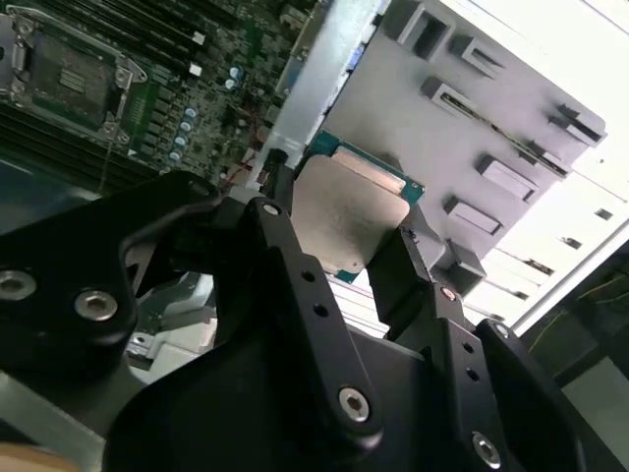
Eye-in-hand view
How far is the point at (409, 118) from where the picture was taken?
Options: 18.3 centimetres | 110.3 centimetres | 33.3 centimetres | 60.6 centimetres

33.3 centimetres

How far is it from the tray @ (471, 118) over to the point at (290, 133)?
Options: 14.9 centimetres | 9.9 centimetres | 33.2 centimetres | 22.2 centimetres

22.2 centimetres

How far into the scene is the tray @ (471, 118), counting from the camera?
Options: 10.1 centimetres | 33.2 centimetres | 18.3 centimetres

33.2 centimetres

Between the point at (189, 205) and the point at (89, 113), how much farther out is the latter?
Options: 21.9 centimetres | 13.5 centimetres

21.9 centimetres

